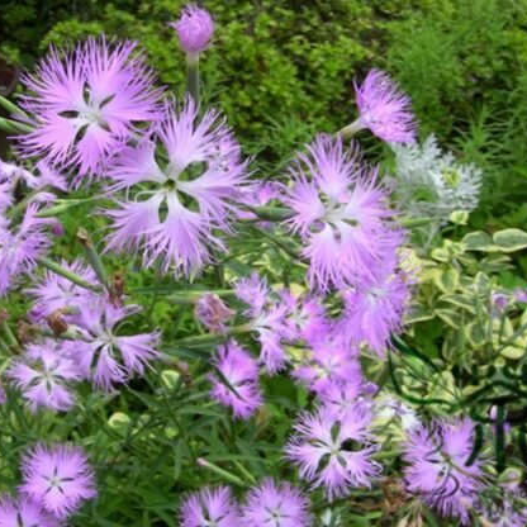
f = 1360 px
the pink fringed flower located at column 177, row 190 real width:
5.3 cm
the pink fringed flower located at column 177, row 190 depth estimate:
44.4 cm
